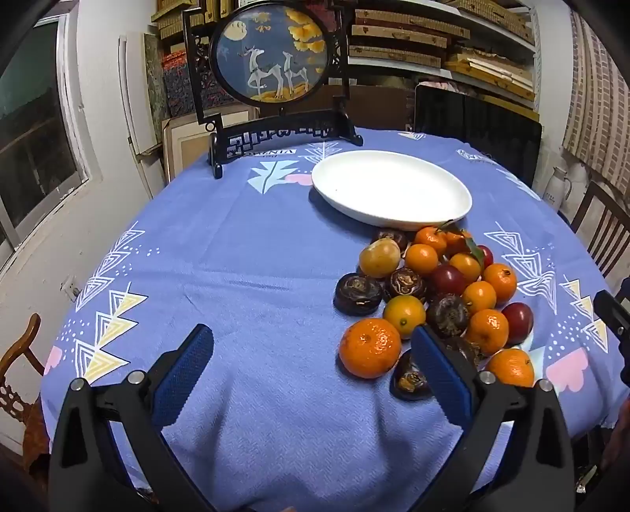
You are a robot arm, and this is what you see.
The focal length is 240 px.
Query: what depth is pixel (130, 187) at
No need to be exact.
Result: About 109 cm.
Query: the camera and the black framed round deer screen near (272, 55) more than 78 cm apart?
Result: No.
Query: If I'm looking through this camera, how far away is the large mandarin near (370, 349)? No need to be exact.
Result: The depth is 15 cm.
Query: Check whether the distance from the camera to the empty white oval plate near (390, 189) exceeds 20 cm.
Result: Yes.
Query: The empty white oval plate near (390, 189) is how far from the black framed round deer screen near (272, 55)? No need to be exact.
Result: They're about 43 cm apart.
